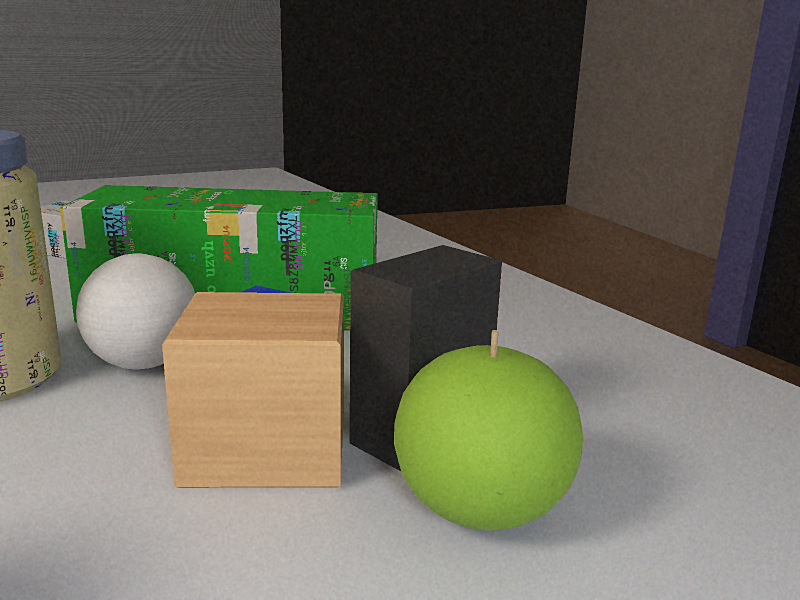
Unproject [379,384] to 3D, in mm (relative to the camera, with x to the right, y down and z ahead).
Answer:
(-9, 37, 320)

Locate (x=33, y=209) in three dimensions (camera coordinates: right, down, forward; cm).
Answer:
(-18.2, -4.5, 36.6)

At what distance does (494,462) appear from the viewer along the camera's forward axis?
0.832ft

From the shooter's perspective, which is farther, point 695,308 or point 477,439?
point 695,308

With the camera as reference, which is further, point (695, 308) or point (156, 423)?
point (695, 308)

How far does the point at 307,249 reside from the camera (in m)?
0.459

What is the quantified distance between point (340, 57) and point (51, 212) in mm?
2883

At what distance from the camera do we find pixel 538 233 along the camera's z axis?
11.134 ft

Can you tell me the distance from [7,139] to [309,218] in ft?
0.552

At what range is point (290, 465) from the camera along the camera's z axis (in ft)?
1.001

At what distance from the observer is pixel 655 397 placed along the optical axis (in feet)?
1.311

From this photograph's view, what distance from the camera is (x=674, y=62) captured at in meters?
3.171

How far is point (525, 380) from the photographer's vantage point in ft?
0.874

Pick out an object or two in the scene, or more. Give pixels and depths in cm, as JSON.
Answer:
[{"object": "block", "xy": [256, 390], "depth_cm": 29.3}]

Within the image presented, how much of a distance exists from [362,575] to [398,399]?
77 millimetres

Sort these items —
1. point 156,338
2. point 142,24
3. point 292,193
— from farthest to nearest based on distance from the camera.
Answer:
point 142,24 → point 292,193 → point 156,338

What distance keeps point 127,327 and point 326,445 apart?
0.142 metres

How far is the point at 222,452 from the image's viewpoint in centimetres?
30.2
